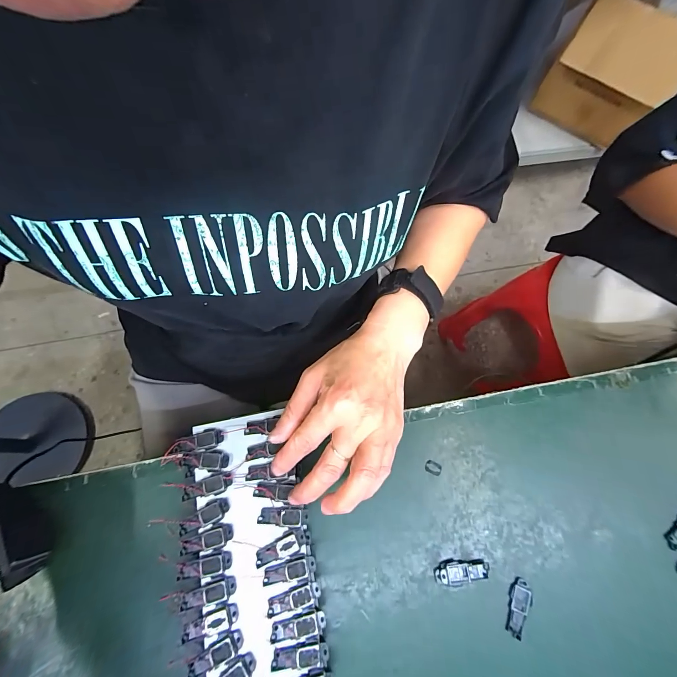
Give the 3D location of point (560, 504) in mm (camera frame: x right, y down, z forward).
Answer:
(197, 148, 285)

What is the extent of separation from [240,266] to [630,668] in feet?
1.400

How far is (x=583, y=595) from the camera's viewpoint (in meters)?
0.263

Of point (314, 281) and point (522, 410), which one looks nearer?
point (314, 281)

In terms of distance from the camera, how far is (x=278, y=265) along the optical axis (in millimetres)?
226

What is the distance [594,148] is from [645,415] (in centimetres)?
118.9

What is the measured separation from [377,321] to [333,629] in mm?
246

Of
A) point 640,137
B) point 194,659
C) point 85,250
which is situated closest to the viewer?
point 85,250

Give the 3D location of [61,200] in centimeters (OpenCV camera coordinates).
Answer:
(-14.7, -7.3, 17.0)

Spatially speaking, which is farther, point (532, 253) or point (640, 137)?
point (532, 253)

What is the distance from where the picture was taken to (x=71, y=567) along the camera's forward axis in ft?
0.814

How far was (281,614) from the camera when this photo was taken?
23.6 cm

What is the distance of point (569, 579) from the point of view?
0.266m

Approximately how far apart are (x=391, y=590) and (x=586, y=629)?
0.519ft

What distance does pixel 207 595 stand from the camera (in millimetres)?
235

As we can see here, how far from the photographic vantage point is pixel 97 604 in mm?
241

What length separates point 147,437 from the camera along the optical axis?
0.416 meters

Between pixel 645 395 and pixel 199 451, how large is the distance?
43.4 centimetres

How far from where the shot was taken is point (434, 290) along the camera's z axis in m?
0.296

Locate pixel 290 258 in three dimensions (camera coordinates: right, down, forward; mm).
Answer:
(-33, -56, 223)

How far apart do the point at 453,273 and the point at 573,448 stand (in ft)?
0.665

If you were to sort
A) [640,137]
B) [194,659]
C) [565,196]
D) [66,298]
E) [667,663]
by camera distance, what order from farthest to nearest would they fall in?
[565,196] > [66,298] > [640,137] > [667,663] > [194,659]

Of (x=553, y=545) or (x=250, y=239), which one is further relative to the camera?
(x=553, y=545)
